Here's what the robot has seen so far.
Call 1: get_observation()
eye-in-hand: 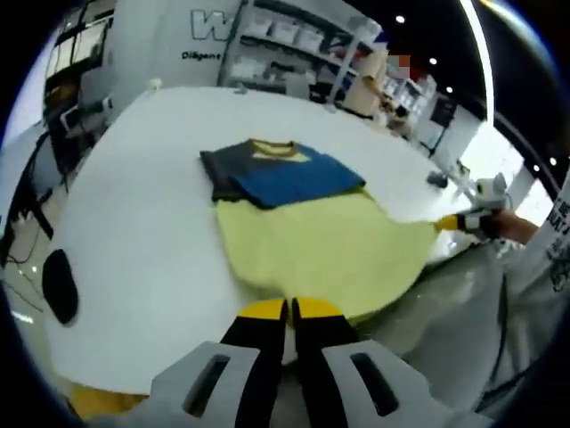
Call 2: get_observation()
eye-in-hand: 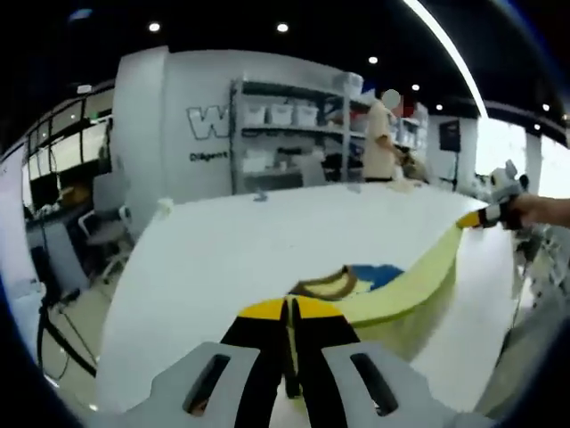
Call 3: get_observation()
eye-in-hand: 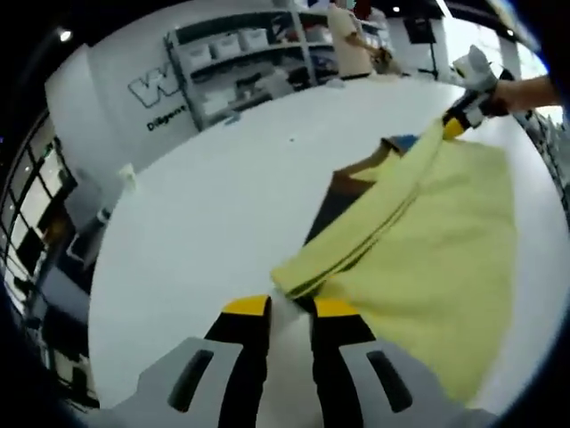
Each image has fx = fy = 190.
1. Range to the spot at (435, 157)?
It's about 7.7 inches away.
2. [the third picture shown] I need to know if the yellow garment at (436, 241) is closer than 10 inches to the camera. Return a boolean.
True
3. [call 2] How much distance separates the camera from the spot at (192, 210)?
Approximately 31.1 inches.
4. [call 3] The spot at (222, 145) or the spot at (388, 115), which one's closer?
The spot at (388, 115) is nearer.
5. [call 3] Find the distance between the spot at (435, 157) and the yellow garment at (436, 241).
Around 5.9 inches.
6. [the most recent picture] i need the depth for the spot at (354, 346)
2.4 inches or so.
